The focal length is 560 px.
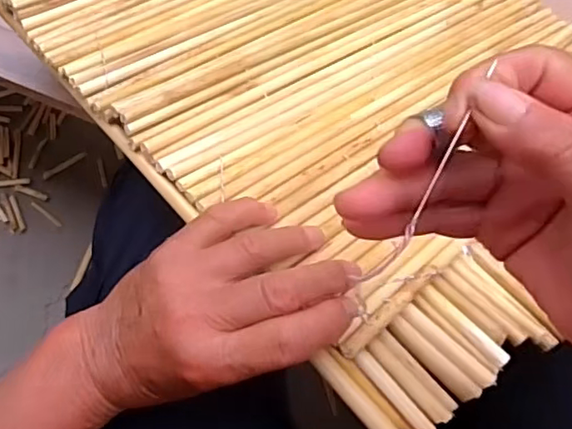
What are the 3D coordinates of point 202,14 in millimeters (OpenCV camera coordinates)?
(-63, -150, 399)

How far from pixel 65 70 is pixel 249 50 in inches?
5.24

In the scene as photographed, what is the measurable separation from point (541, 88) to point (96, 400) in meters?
0.239

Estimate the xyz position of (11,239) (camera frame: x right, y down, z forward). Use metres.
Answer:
(-0.369, 0.037, 0.700)

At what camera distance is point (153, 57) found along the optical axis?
363 mm

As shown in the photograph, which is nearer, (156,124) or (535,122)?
(535,122)

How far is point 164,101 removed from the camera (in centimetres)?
33.1

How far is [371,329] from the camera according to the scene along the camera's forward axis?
12.00 inches

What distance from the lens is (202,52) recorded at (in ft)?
1.249

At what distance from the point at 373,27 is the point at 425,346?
0.257 m

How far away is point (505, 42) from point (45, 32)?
387 millimetres

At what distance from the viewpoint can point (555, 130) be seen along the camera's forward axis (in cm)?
19.5

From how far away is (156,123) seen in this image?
0.326 meters

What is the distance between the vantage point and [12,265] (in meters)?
0.696

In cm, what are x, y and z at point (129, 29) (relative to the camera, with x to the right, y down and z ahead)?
(-11.1, -13.1, 37.0)

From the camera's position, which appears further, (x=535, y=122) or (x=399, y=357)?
(x=399, y=357)

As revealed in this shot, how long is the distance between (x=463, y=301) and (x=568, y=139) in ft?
0.557

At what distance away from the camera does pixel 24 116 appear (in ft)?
2.365

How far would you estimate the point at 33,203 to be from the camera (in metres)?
0.715

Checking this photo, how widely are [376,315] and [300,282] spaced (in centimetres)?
5.9
